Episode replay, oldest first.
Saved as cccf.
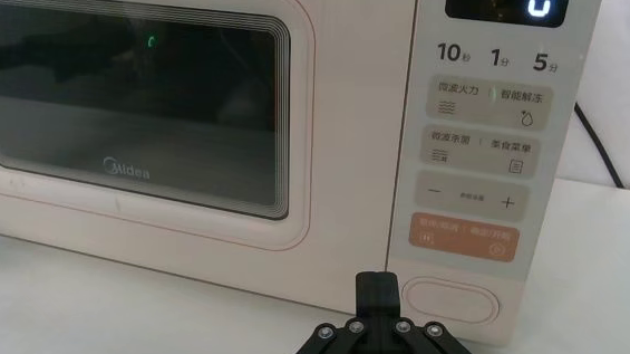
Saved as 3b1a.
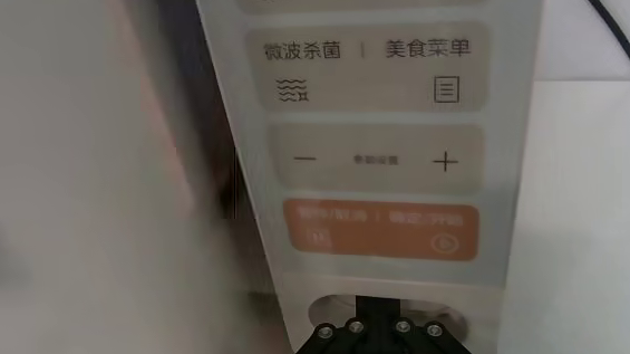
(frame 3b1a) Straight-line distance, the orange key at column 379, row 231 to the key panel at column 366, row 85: 49 millimetres.
